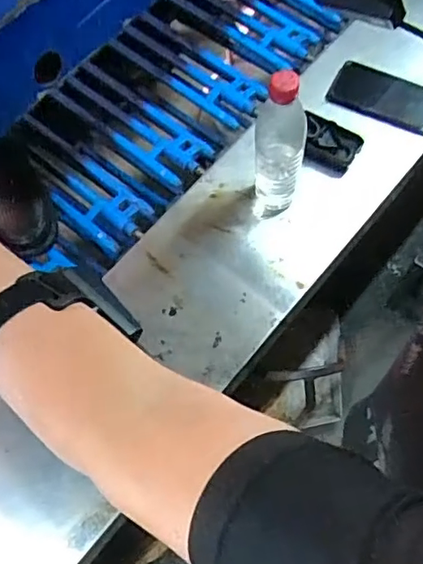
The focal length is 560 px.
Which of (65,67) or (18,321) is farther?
(65,67)

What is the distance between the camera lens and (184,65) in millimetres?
1031

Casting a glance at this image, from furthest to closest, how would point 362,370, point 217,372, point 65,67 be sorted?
point 362,370 > point 217,372 > point 65,67

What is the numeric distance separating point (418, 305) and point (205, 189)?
870 mm

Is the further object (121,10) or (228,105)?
(228,105)

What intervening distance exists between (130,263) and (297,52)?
0.500 metres

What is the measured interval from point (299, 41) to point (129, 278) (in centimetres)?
52.5

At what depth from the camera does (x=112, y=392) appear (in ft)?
0.933

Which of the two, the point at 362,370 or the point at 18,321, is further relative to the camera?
the point at 362,370

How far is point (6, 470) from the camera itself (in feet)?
2.310

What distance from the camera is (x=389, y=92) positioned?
0.854 metres

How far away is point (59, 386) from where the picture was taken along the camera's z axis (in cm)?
28.4

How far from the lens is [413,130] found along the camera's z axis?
83.3 cm

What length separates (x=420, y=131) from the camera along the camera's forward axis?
0.835 metres

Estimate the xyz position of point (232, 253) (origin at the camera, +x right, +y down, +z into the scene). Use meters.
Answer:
(0.029, -0.038, 0.766)

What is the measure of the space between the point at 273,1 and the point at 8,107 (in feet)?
2.684

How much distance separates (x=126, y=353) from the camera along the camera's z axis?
31.3 cm

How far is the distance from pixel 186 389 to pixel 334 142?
2.020 ft

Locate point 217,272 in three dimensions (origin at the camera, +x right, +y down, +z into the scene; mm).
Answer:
(8, -12, 751)

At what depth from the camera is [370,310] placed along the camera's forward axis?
143.2 cm

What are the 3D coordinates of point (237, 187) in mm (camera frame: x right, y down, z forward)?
(38, -138, 824)

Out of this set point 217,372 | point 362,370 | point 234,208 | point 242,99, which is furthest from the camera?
point 362,370

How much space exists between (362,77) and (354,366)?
0.794 meters
